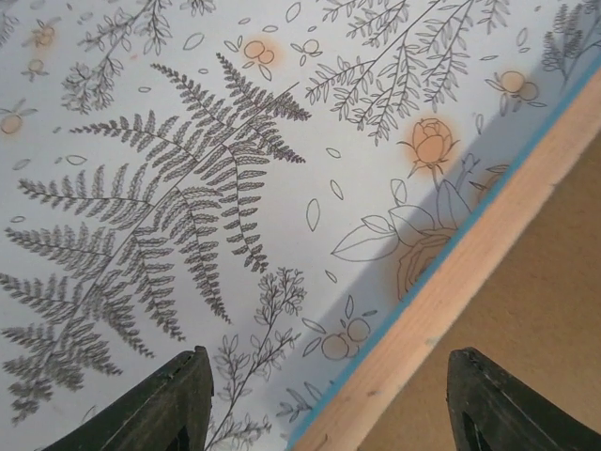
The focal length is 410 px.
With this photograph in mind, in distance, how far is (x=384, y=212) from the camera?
6.12 inches

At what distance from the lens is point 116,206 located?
163mm

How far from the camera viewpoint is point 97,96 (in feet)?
0.569

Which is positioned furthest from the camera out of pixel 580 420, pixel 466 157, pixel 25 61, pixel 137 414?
pixel 25 61

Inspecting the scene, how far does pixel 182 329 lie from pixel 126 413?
8.8 cm

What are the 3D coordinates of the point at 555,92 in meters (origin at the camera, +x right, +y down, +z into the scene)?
(0.105, -0.055, 0.161)

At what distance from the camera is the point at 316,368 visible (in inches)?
5.73

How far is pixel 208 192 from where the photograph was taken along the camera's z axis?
162 mm

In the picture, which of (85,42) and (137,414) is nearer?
(137,414)

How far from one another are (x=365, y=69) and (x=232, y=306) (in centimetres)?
11.0

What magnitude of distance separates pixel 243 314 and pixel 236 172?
2.17 inches

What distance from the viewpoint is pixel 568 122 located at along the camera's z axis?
137 mm

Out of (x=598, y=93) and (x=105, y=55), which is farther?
(x=105, y=55)

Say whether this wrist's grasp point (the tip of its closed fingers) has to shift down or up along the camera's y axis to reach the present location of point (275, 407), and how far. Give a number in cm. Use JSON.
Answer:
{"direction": "down", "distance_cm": 3.0}

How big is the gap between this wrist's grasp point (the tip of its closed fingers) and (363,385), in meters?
0.036

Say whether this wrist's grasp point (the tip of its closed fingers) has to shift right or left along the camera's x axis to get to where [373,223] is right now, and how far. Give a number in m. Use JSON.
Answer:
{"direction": "right", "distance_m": 0.021}

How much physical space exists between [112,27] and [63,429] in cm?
16.2

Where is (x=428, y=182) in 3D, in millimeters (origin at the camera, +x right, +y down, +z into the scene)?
(50, -17, 157)

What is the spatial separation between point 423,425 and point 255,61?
0.503 ft

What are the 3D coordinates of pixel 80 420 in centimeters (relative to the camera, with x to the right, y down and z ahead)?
(-7.8, 6.9, 14.7)

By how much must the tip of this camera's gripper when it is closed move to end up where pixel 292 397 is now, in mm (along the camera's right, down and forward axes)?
(-9, 27, 49)

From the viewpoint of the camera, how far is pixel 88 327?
0.154 metres

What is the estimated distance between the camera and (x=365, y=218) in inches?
6.12

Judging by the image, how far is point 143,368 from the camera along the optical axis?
0.149 meters

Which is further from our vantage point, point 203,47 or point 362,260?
point 203,47

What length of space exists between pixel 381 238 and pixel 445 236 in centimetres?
2.4

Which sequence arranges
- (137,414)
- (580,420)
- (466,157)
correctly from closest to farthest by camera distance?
(137,414) → (580,420) → (466,157)
